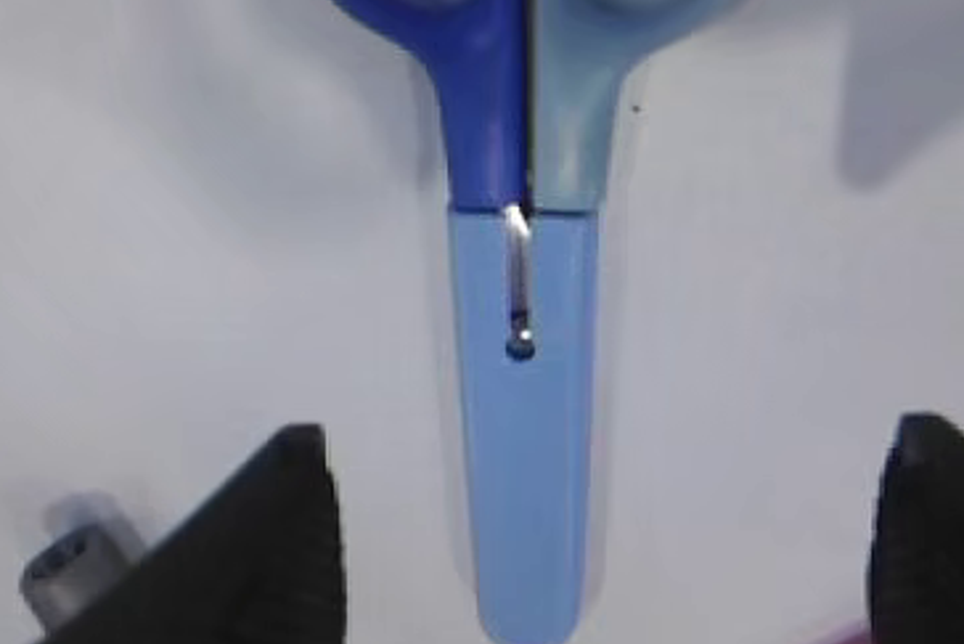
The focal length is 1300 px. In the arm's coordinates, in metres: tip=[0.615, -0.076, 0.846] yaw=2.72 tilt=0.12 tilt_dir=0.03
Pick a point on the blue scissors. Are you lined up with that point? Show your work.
Blue scissors: at (523, 128)
Spot straight below the gripper: (633, 214)
Gap right in the picture ≈ -0.013 m
Gap up in the picture ≈ 0.013 m
Picture right, in the arm's axes = (cos(yaw), sin(yaw)) = (cos(2.72), sin(2.72)) = (-0.912, 0.409)
Picture up, in the arm's axes = (-sin(yaw), cos(yaw)) = (-0.409, -0.912)
Move = gap right × picture right + gap up × picture up = -0.013 × (-0.912, 0.409) + 0.013 × (-0.409, -0.912) = (0.007, -0.017) m
Target = tip + move = (0.615, -0.076) + (0.007, -0.017) = (0.622, -0.093) m
Distance to move = √(0.007² + (-0.017)²) = 0.018 m
Lined up (within 0.02 m)? 0.018 < 0.02, so yes
